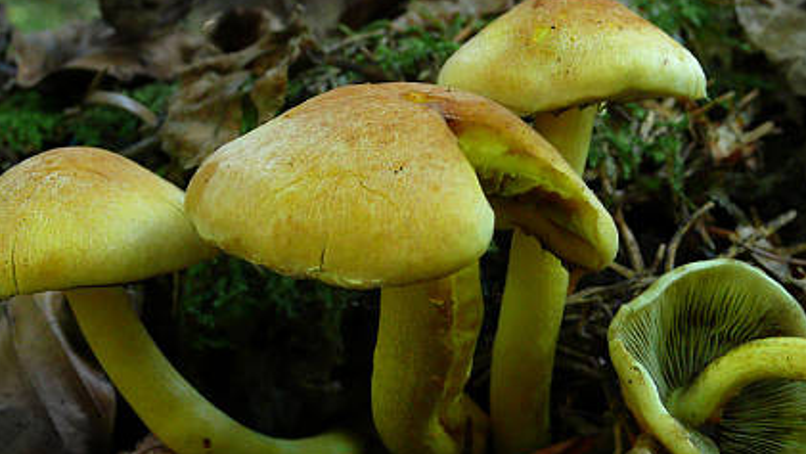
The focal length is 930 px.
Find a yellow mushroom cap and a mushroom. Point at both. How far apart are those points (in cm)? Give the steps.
Yellow mushroom cap: at (389, 186), depth ≈ 11.5 cm
Mushroom: at (565, 102), depth ≈ 13.9 cm
Difference across the image ≈ 2.9 cm
Depth difference = 13.9 - 11.5 = 2.4 cm
Straight-line distance = sqrt(difference across the image^2 + depth difference^2) = sqrt(2.9^2 + 2.4^2) = 3.8 cm
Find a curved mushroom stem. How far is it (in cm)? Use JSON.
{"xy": [533, 313], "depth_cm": 15.8}
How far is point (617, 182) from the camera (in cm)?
19.9
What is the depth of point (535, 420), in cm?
16.7
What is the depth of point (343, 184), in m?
0.116
